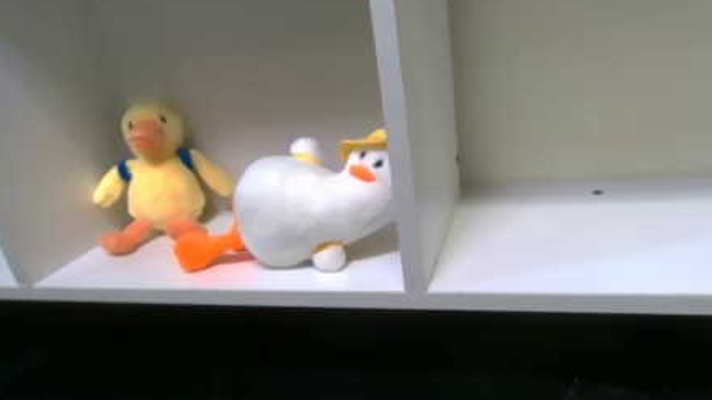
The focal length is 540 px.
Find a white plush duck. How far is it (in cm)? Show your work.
Location: (307, 208)
Edge pixels: (276, 157), (289, 265)
Size in the image = sqrt((289 - 276)^2 + (265 - 157)^2) = 109 px
Actual size ≈ 7.5 cm
Distance = focal length * actual size / size in the image = 540 * 7.5 / 109 = 37.2 cm
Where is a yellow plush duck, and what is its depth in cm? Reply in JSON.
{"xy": [167, 198], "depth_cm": 45.8}
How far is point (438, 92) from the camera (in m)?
0.371
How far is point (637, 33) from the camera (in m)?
0.408
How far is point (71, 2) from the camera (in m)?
0.451
